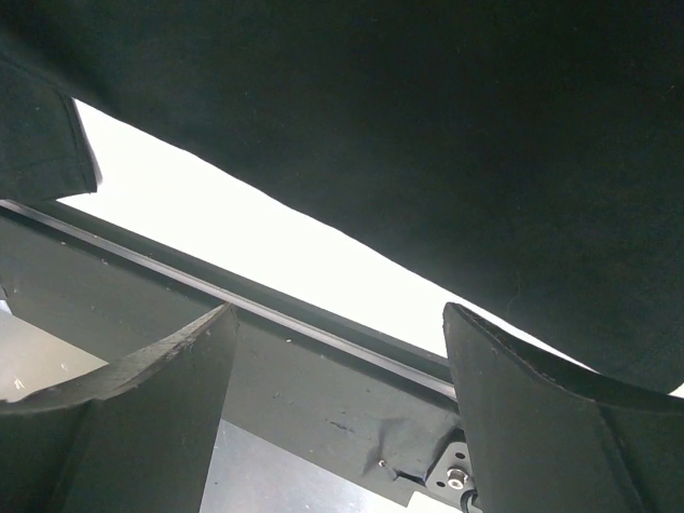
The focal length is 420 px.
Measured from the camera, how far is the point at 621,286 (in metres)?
0.172

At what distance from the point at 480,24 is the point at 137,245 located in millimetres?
247

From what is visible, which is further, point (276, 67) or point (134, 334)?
point (134, 334)

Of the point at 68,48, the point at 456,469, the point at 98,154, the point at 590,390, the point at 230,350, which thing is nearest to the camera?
the point at 590,390

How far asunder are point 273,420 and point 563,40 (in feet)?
1.001

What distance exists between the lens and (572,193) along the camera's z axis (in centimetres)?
16.1

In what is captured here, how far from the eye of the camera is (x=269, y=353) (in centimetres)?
28.9

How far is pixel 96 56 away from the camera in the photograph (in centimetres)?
20.8

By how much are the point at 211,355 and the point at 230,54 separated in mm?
133

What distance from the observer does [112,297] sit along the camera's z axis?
323 mm

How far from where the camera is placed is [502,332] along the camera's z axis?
11.2cm

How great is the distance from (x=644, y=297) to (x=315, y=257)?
151 mm

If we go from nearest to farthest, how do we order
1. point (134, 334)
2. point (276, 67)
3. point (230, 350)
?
point (230, 350) < point (276, 67) < point (134, 334)

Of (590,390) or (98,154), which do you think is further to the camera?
(98,154)

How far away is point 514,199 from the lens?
0.170 meters

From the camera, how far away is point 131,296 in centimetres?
31.4

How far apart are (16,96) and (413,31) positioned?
0.235 meters

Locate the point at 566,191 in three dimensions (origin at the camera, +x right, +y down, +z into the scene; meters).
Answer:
(0.086, -0.025, 0.161)

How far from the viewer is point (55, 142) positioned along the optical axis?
0.830ft

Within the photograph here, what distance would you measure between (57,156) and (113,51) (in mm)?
93

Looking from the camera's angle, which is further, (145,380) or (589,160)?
(589,160)

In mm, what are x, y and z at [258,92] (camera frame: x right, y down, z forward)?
(-37, -73, 188)

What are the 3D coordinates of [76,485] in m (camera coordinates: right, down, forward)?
(-0.040, 0.034, 0.062)
